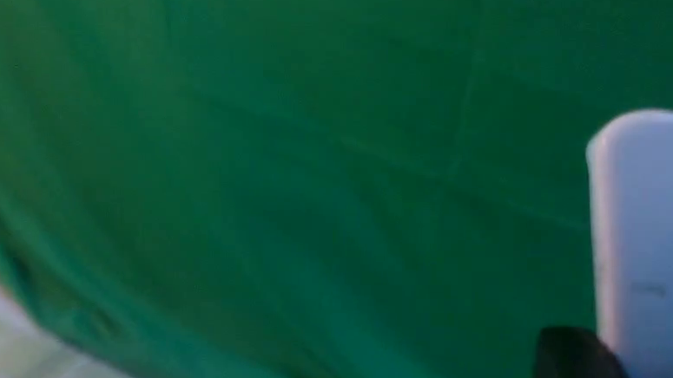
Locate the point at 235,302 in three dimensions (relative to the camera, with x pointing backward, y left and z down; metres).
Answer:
(-0.452, 0.058, 0.065)

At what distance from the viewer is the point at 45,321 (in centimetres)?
47.0

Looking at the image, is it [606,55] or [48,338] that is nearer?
[606,55]

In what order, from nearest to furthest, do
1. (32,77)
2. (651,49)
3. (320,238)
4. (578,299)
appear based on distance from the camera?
1. (651,49)
2. (578,299)
3. (320,238)
4. (32,77)

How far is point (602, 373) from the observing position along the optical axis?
96 millimetres

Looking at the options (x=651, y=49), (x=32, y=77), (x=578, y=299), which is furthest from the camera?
(x=32, y=77)

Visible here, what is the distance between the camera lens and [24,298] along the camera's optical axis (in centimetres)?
48.1

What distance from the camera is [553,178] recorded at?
34.3 centimetres

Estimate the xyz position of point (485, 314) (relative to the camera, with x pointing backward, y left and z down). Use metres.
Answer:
(-0.383, -0.073, 0.061)

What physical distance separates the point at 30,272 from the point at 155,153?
0.422 ft

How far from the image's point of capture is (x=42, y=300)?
485 mm

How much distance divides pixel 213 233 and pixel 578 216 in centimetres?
20.3

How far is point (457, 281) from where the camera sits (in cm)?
38.3

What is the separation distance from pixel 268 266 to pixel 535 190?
158 mm

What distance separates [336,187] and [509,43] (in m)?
0.12

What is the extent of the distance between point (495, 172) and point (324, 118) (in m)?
0.09

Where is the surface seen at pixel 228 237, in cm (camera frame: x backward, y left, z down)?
(-44.1, 6.0, 2.7)

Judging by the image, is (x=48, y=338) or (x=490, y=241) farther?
(x=48, y=338)

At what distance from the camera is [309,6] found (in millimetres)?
372

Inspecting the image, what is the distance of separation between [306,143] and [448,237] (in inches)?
3.37

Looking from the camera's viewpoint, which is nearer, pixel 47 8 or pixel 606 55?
pixel 606 55

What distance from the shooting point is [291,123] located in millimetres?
398

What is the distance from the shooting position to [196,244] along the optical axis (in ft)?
1.49
